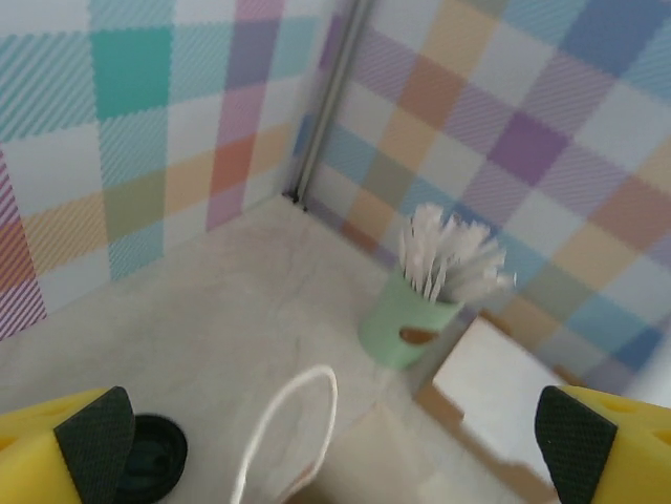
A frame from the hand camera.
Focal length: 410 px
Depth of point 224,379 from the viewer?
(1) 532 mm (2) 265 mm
1
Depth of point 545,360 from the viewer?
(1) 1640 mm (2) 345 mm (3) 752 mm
3
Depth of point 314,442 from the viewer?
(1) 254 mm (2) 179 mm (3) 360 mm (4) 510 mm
4
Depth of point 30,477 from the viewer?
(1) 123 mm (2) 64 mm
2
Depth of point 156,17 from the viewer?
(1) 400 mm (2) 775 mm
1
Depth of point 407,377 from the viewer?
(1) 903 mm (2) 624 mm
2
